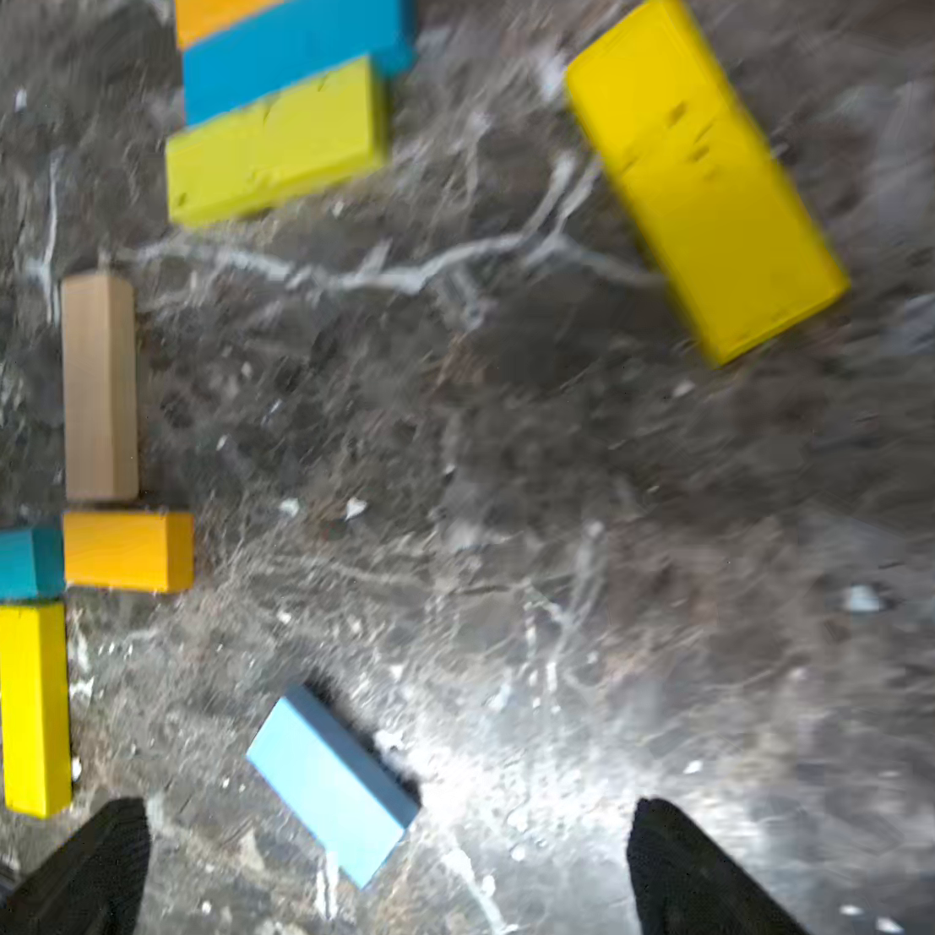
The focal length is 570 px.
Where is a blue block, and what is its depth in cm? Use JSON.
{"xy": [333, 784], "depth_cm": 19.8}
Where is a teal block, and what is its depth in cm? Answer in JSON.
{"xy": [12, 565], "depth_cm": 26.5}
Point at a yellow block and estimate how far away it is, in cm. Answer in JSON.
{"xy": [304, 139], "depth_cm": 20.0}
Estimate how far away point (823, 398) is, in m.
0.152
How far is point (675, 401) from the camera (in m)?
0.166
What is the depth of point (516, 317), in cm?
18.4
